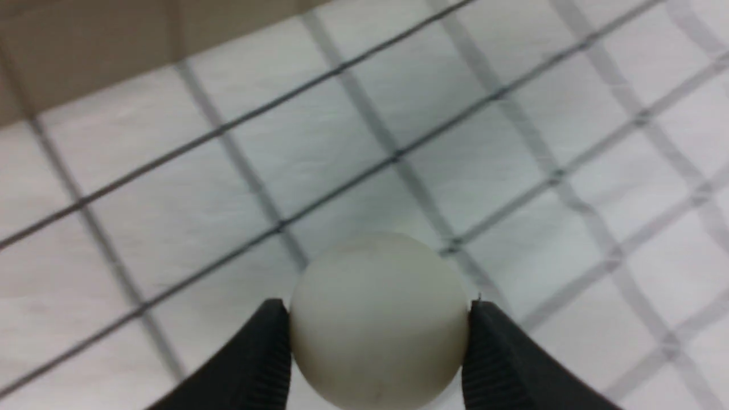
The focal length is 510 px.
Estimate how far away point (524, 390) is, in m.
0.080
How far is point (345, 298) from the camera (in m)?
0.109
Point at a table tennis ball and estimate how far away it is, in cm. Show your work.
Location: (380, 300)
Endpoints: (290, 321), (467, 321)
Size in pixels = 467 - 290 = 177 px
True size ≈ 3.9 cm
Depth = focal length · true size / size in pixels = 510 · 3.9 / 177 = 11.2 cm
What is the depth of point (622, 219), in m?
0.205
